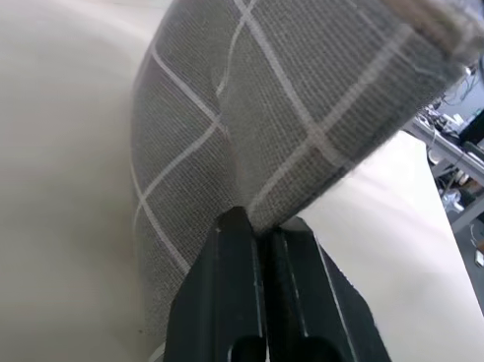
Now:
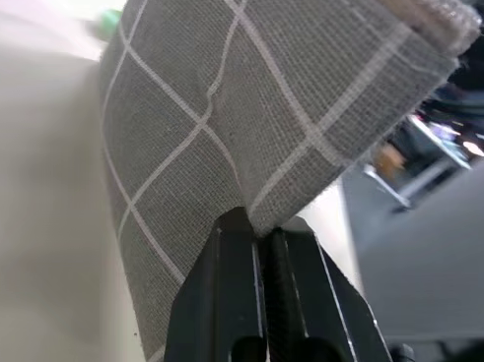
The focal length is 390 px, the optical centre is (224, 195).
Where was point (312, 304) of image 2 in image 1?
on the gripper
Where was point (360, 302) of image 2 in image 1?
on the gripper
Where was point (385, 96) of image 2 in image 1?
on the gripper
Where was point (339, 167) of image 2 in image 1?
on the gripper
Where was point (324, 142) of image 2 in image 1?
moved
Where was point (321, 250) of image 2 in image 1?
on the gripper
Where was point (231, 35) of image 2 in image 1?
moved
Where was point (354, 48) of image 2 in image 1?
on the gripper
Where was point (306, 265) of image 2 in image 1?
on the gripper
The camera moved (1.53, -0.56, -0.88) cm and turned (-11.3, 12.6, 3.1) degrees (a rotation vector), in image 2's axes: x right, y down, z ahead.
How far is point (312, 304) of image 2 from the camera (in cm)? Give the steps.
Same point in image 1: it moves with the camera, so can't triangulate
Depth by eye: about 6.2 cm
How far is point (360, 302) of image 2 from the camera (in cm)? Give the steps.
Same point in image 1: it moves with the camera, so can't triangulate
Depth by eye: about 6.5 cm
